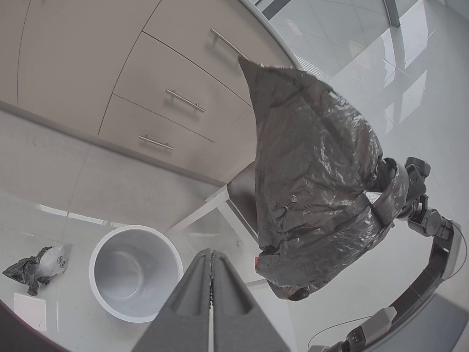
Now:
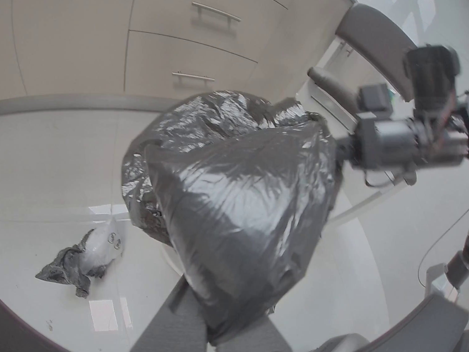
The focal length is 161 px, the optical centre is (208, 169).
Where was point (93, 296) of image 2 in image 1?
[38, 296]
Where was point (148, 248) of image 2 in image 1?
[84, 272]
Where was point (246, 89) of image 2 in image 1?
[197, 162]
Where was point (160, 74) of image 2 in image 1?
[130, 133]
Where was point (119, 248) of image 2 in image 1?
[63, 267]
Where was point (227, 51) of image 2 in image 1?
[189, 130]
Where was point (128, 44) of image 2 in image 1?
[109, 104]
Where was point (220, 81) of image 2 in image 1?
[179, 149]
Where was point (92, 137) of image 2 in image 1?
[61, 165]
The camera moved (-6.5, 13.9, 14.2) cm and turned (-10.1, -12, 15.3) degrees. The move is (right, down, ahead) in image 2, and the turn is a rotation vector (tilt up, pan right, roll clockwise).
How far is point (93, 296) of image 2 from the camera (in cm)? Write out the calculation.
Same point in image 1: (38, 296)
Lens distortion: too large to triangulate
Depth ≈ 25.6 cm
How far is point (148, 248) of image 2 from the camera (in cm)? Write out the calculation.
Same point in image 1: (84, 272)
Lens distortion: too large to triangulate
Depth ≈ 37.3 cm
